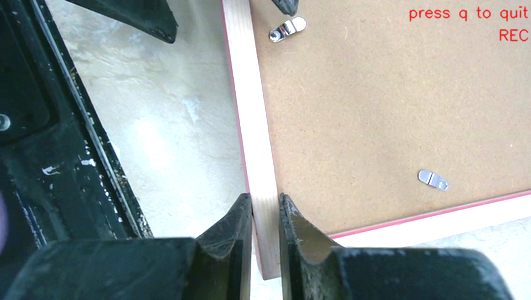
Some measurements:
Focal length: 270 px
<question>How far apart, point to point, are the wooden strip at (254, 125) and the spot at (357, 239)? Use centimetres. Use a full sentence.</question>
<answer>Measured in 3D, the distance from the wooden strip at (254, 125) to the spot at (357, 239) is 11 centimetres.</answer>
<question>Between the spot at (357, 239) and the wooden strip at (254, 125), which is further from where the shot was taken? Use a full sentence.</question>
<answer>Of the wooden strip at (254, 125) and the spot at (357, 239), the more remote from the camera is the spot at (357, 239).</answer>
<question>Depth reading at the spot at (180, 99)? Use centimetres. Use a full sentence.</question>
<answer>From the lens, the spot at (180, 99) is about 21 centimetres away.</answer>
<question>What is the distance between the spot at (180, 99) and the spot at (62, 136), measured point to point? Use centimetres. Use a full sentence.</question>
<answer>The straight-line distance between the spot at (180, 99) and the spot at (62, 136) is 10 centimetres.</answer>
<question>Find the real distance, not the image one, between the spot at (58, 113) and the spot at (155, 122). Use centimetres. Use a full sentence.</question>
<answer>Measured point to point, the spot at (58, 113) and the spot at (155, 122) are 8 centimetres apart.</answer>
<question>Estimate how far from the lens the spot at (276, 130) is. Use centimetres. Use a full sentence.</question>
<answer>Looking through the camera, the spot at (276, 130) is about 19 centimetres away.</answer>
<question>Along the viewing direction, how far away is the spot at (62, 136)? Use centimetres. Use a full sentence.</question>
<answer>The z-distance from the camera to the spot at (62, 136) is 21 centimetres.</answer>
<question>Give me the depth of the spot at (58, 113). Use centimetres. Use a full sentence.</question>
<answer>The camera depth at the spot at (58, 113) is 21 centimetres.</answer>
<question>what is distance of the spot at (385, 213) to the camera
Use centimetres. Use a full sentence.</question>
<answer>Along the camera's viewing axis, the spot at (385, 213) is 20 centimetres out.</answer>
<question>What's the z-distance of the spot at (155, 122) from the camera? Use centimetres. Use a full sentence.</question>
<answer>The spot at (155, 122) sits 21 centimetres from the camera.</answer>
